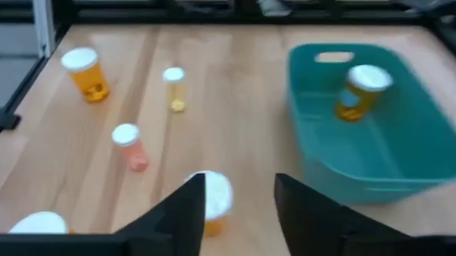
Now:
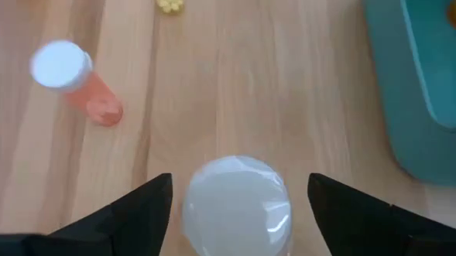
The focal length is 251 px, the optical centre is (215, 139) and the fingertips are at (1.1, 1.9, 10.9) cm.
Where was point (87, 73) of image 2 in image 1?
[137, 138]
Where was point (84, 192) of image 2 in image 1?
[121, 210]
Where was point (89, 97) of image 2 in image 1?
[133, 153]
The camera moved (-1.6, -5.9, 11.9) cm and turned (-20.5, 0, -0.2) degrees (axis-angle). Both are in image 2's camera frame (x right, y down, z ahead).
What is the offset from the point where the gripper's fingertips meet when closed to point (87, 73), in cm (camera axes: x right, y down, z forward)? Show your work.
In image 1: (137, 138)
Lens distortion: small
Without the rotation = (137, 138) rotated by (20.5, 0, 0.2) degrees = (132, 44)
Disparity in x = 132 - 87 = 45 px
Pixels from centre = 132 - 215 = -83 px
Depth = (focal length · move right - pixels from centre · move ahead) / disparity = (251 · (-1.6) - (-83) · 11.9) / 45 = (-401.6 - (-987.7)) / 45 = 586.1 / 45 = 13.0 cm
Right of the camera = (x - centre x) · depth / focal length = (87 - 215) · 13.0 / 251 = -6.6 cm
Down from the camera = (y - centre y) · depth / focal length = (73 - 139) · 13.0 / 251 = -3.4 cm
From the fingertips = (right, down, depth) - fingertips = (-6.6, -3.4, 13.0) - (1.1, 1.9, 10.9) = (-7.7, -5.3, 2.1) cm
Is that point where the fingertips would close? no
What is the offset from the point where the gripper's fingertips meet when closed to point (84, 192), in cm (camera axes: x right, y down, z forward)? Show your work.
In image 1: (121, 210)
Lens distortion: small
Without the rotation = (121, 210) rotated by (20.5, 0, 0.2) degrees = (124, 118)
Disparity in y = 118 - 192 = -74 px
Pixels from centre = 118 - 139 = -21 px
Depth = (focal length · move down - pixels from centre · move ahead) / disparity = (251 · (-5.9) - (-21) · 11.9) / (-74) = (-1480.9 - (-249.9)) / (-74) = -1231 / (-74) = 16.6 cm
Right of the camera = (x - centre x) · depth / focal length = (84 - 215) · 16.6 / 251 = -8.7 cm
Down from the camera = (y - centre y) · depth / focal length = (192 - 139) · 16.6 / 251 = 3.5 cm
From the fingertips = (right, down, depth) - fingertips = (-8.7, 3.5, 16.6) - (1.1, 1.9, 10.9) = (-9.8, 1.6, 5.7) cm
Is that point where the fingertips would close? no
